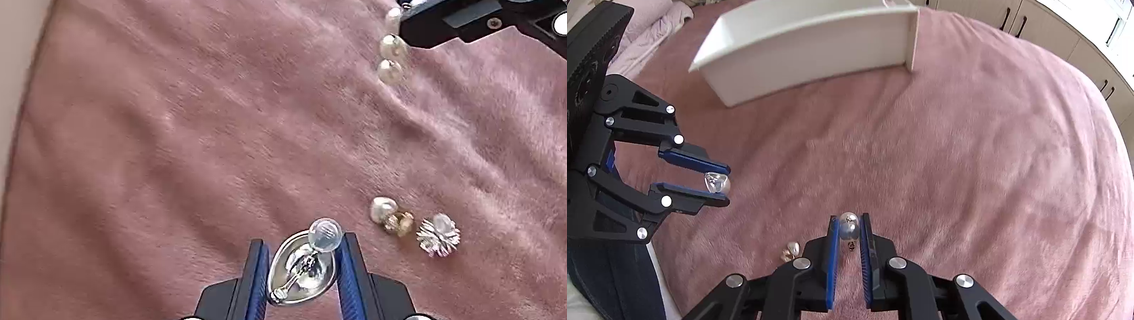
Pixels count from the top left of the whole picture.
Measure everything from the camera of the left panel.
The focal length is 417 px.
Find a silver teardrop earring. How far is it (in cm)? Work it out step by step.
Position in the image: (303, 266)
Endpoints: (296, 304), (311, 225)
Apparent size = sqrt((311 - 296)^2 + (304 - 225)^2) = 80 px
Actual size: about 2.3 cm
Distance = focal length * actual size / apparent size = 417 * 2.3 / 80 = 12.0 cm
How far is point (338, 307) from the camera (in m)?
0.180
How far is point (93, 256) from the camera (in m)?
0.189
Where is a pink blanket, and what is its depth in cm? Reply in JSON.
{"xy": [225, 17], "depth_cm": 24.3}
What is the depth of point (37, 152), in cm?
21.0
